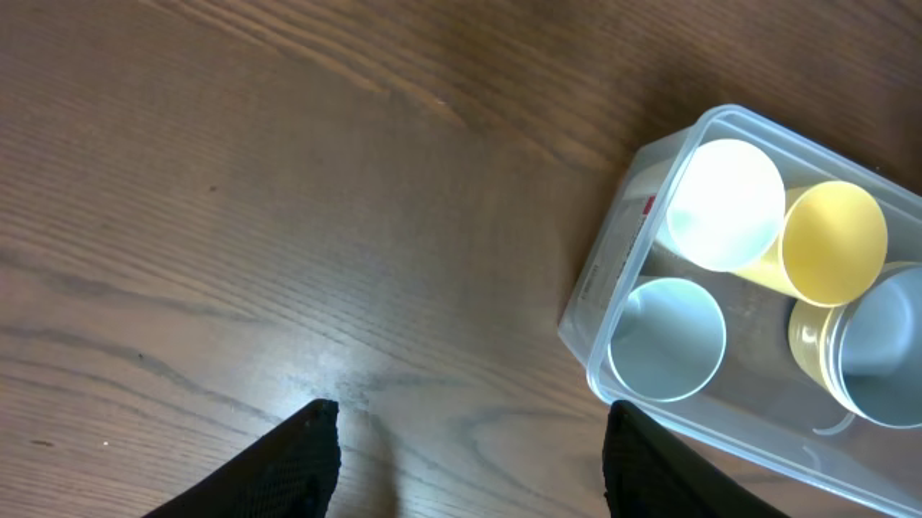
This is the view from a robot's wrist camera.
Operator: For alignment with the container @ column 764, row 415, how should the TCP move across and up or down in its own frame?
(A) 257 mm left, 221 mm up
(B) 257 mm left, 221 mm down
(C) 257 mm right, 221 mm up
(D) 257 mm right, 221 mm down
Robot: (D)
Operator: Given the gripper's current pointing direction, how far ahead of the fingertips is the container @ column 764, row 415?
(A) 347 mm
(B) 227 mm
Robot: (B)
